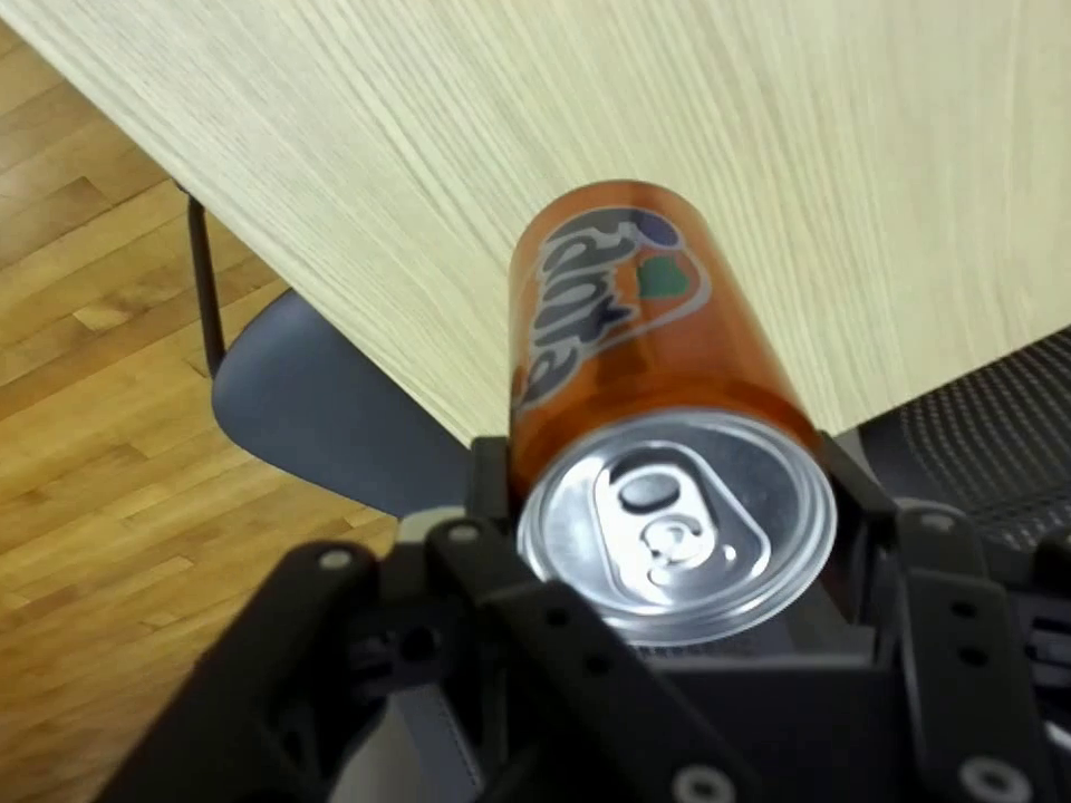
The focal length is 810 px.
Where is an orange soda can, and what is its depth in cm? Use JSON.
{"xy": [668, 481], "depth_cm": 13.8}
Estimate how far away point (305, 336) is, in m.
0.844
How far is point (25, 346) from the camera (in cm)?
134.1
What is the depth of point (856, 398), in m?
0.662
